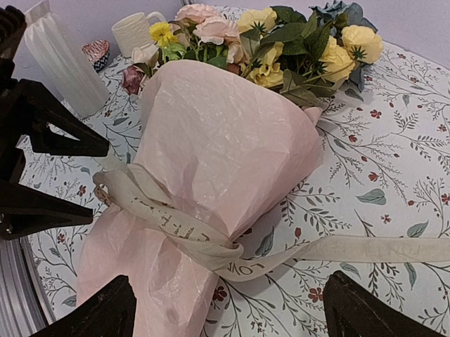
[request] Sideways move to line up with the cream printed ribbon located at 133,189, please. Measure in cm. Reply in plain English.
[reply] Taken left-right from the claw, the cream printed ribbon located at 133,189 is located 6.8 cm left.
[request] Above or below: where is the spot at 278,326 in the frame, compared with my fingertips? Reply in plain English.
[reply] The spot at 278,326 appears below the fingertips in the frame.
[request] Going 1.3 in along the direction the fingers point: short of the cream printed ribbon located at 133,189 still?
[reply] Yes
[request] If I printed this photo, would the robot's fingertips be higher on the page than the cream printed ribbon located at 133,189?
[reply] No.
